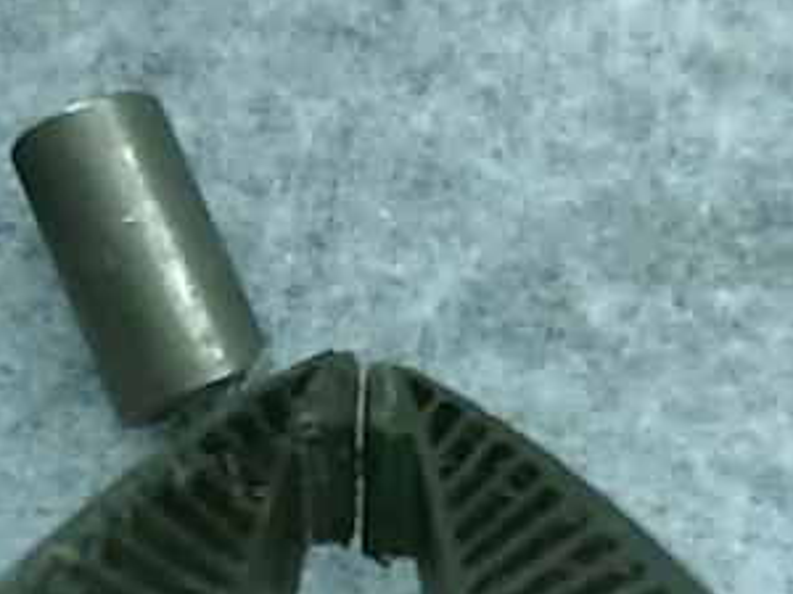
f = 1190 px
How long is the lone sleeve near <133, 257>, as best you can tell? Use centimetres. 3.5cm
How wide is the lone sleeve near <133, 257>, so I know how far to open the claw? Use centimetres. 1.7cm
Find the depth of the lone sleeve near <133, 257>. Use centimetres. 12.9cm
